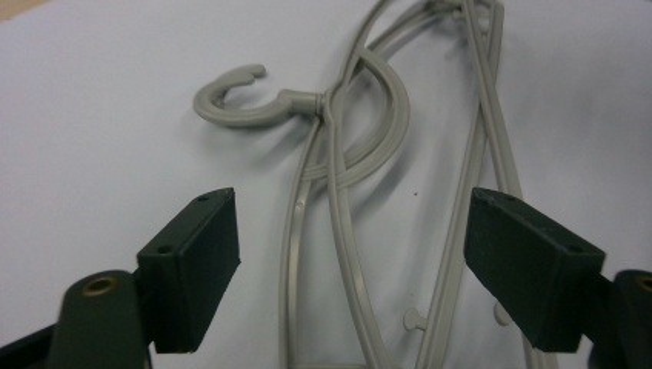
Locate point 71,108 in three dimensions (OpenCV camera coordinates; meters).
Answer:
(-0.177, -0.053, 0.231)

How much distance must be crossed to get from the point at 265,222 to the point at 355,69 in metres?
0.139

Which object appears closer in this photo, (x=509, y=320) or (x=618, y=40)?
(x=509, y=320)

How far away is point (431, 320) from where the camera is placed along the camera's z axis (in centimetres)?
16.4

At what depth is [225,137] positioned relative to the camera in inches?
8.80

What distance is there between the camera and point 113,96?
0.786 ft

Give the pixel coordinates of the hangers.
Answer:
(339, 200)

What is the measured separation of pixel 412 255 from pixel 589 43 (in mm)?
286

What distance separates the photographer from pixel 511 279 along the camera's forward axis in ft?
0.265

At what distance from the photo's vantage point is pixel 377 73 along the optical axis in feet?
0.797

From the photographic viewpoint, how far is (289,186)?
8.06 inches

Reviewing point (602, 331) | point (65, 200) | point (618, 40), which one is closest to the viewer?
point (602, 331)

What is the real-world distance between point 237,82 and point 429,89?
0.487 feet

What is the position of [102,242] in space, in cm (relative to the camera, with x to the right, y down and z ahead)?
(-12.0, 3.1, 17.8)

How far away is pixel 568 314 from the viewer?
0.069m

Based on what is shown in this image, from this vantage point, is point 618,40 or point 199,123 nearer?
point 199,123

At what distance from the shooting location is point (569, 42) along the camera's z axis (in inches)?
11.99

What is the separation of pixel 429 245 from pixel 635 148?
17.9 cm

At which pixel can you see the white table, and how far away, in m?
[100,116], 0.228 m
